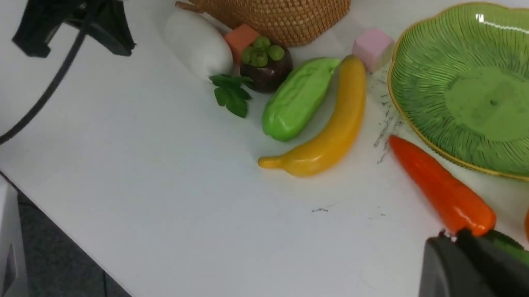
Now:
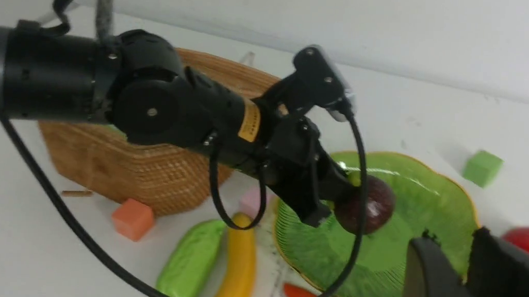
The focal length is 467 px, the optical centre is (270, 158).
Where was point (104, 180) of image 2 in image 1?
[219, 1]
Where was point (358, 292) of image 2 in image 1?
[469, 157]
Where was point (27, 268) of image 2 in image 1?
[141, 77]
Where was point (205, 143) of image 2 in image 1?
moved
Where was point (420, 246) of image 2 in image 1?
on the gripper
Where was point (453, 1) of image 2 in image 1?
out of view
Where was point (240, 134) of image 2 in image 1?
moved
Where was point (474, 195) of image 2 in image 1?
out of view
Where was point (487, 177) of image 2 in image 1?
out of view
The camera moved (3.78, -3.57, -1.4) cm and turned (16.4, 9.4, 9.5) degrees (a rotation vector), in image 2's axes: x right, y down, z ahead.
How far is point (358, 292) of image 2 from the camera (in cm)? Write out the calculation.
Match in image 1: (469, 157)
Lens distortion: small
With the camera's turn undone = (469, 157) rotated by (-16.4, -9.4, -9.5) degrees = (396, 264)
Disparity in x = 396 - 358 = 38 px
Pixels from centre = 396 - 270 = 126 px
Depth = (focal length × move right - pixels from centre × move ahead) / disparity = (467 × 3.78 - 126 × (-1.4)) / 38 = (1765.26 - (-176.4)) / 38 = 1941.66 / 38 = 51.1 cm
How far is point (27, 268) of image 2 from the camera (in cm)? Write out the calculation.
Match in image 1: (141, 77)
Lens distortion: small
With the camera's turn undone = (141, 77) rotated by (-16.4, -9.4, -9.5) degrees = (53, 241)
Disparity in y = 241 - 268 = -27 px
Pixels from centre = 241 - 158 = 83 px
Depth = (focal length × move down - pixels from centre × move ahead) / disparity = (467 × (-3.57) - 83 × (-1.4)) / (-27) = (-1667.19 - (-116.2)) / (-27) = -1550.99 / (-27) = 57.4 cm
